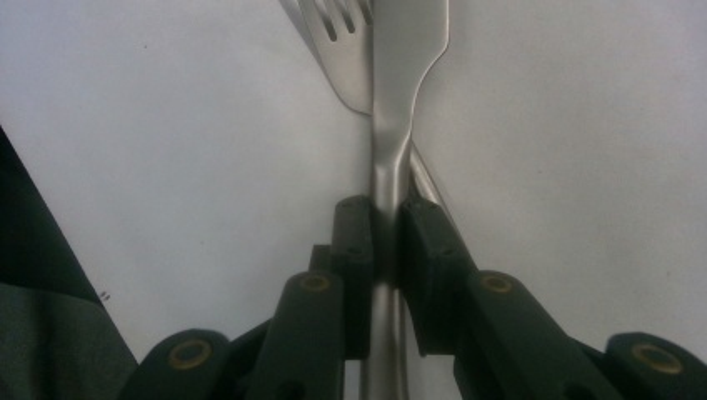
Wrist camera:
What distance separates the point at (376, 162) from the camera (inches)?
Depth: 3.7 inches.

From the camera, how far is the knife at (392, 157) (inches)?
Around 3.6 inches.

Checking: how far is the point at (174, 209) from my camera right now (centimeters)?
Somewhere near 11.1 centimeters.

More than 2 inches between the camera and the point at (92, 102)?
yep

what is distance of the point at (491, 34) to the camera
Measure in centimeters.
Somewhere near 11.0 centimeters.

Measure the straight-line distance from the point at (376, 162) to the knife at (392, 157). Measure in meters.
Close to 0.005 meters.

